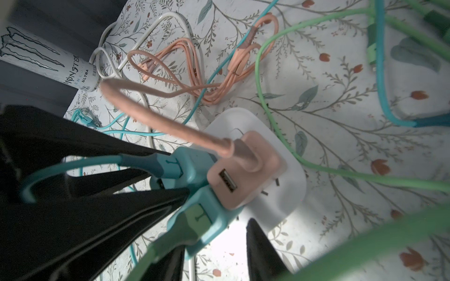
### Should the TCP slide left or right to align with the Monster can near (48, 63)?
left

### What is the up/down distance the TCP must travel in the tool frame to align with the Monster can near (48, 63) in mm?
up: 71 millimeters

